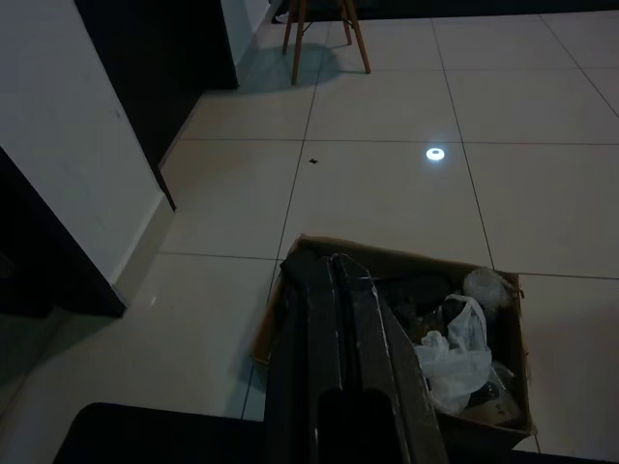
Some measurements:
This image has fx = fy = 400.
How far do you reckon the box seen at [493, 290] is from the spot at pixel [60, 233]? about 33.5 inches
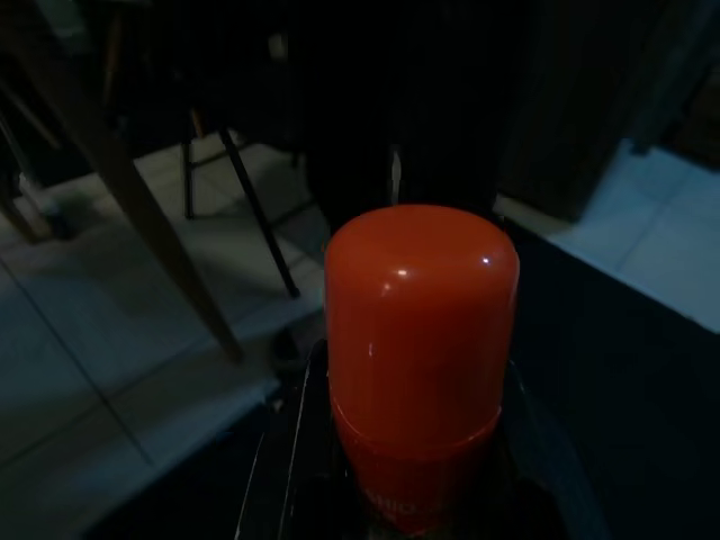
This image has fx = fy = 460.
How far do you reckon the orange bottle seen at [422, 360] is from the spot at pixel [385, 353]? about 0.2 inches
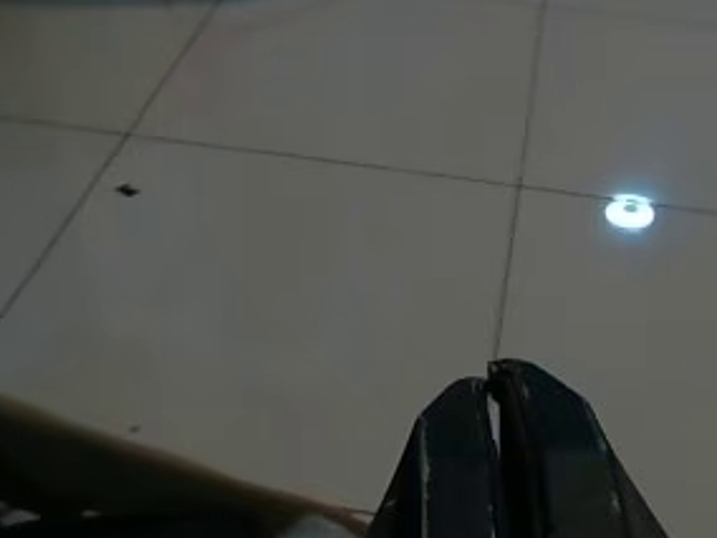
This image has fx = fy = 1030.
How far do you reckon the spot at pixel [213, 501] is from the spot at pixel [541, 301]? about 21.0 inches
